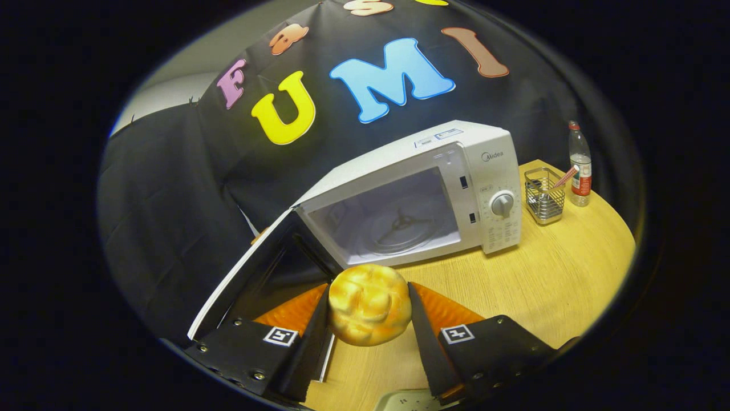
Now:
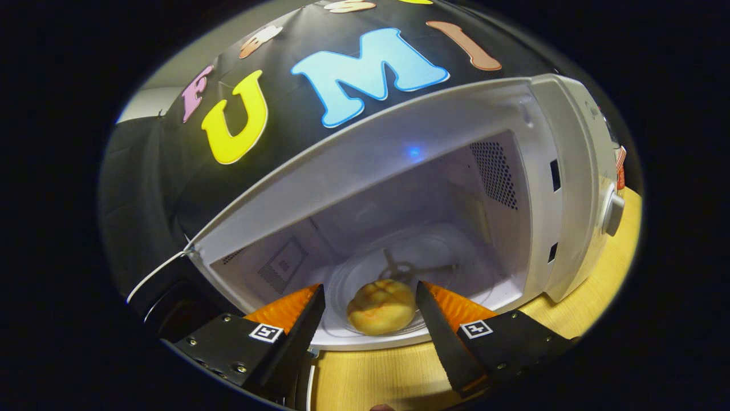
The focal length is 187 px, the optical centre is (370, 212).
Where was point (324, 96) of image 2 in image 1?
[359, 99]
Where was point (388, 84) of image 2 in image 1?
[407, 92]
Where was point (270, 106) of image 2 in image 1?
[316, 103]
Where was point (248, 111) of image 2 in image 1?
[298, 105]
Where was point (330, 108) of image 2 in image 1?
[364, 109]
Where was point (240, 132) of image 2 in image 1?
[293, 122]
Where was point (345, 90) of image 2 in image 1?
[374, 95]
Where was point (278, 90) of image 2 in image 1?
[320, 90]
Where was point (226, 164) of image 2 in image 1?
[280, 144]
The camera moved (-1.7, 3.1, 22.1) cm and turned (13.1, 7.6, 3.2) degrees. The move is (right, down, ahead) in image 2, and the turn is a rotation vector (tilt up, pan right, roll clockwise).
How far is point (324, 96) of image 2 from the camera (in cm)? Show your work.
In image 1: (359, 99)
Lens distortion: too large to triangulate
Depth by eye ≈ 37.0 cm
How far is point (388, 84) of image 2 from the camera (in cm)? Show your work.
In image 1: (407, 92)
Lens distortion: too large to triangulate
Depth by eye ≈ 34.6 cm
